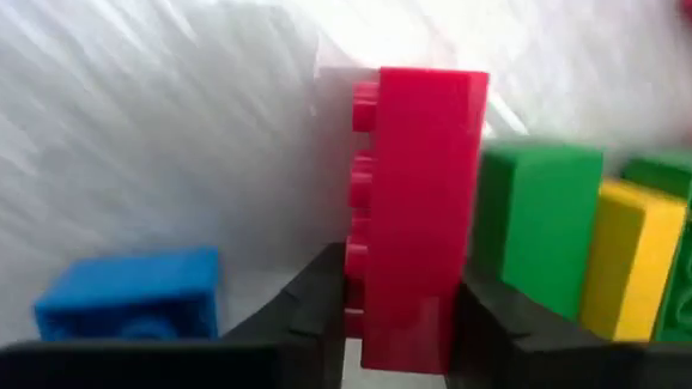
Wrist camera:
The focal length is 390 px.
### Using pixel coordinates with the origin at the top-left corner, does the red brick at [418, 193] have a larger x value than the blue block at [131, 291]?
Yes

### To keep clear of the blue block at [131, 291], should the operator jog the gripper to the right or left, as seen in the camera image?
Right

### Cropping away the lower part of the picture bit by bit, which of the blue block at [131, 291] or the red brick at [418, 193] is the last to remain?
The red brick

